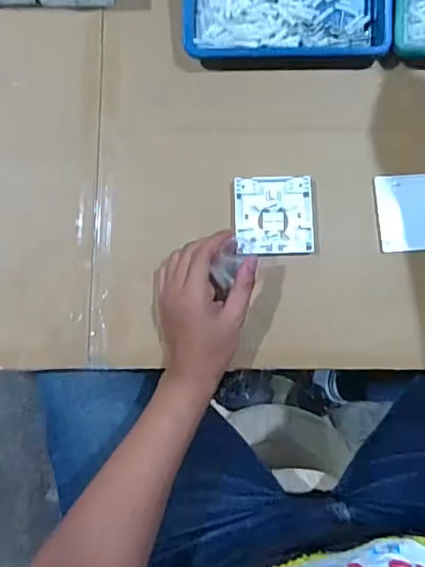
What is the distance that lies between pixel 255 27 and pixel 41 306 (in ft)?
1.32

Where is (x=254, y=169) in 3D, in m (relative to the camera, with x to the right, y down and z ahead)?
(0.052, -0.144, 0.607)

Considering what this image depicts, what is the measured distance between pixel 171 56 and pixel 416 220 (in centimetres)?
34.8

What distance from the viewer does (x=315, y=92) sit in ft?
1.91

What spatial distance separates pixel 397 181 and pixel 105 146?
0.34m

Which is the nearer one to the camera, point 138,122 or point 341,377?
point 138,122

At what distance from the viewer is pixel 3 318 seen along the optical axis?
58.7cm

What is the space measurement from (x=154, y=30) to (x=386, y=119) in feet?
0.98

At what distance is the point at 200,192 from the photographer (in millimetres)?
608

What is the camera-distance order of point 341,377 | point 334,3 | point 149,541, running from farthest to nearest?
point 341,377
point 334,3
point 149,541

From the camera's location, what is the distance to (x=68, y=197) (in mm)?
574

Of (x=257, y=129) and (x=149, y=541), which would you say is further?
(x=257, y=129)

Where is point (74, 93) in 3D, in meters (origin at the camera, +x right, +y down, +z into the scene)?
(-0.165, -0.230, 0.577)

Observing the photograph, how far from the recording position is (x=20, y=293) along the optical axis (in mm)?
586

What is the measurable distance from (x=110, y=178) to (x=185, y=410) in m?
0.27

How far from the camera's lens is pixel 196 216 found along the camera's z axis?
0.61 meters

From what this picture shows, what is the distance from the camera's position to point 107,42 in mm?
578

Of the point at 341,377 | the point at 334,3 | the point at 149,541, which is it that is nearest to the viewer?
the point at 149,541

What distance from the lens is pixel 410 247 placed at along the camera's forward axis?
55.5 centimetres

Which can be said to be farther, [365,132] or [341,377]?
[341,377]

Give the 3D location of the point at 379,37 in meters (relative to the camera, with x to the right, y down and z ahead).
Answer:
(0.196, -0.291, 0.545)

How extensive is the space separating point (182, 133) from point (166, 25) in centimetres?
13.5

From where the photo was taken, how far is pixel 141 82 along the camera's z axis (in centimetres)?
57.7
